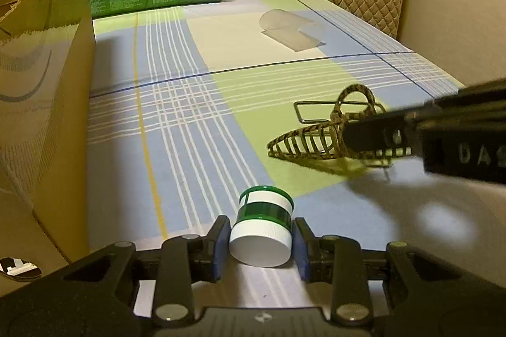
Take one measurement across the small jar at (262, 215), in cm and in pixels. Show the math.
Real span ~ 4.3 cm
Edges: (259, 267), (264, 185)
Span in the image = sqrt((264 - 259)**2 + (267 - 185)**2) = 82 px
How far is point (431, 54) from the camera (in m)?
0.857
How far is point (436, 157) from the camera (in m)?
0.096
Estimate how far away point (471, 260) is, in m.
0.161
